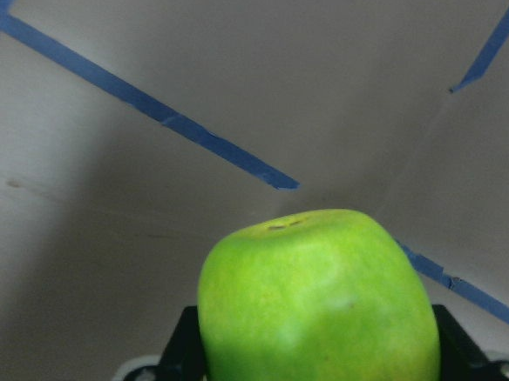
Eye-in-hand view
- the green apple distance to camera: 0.126 metres
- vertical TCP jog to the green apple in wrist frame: up by 0.023 metres
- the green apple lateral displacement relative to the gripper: left by 0.003 metres
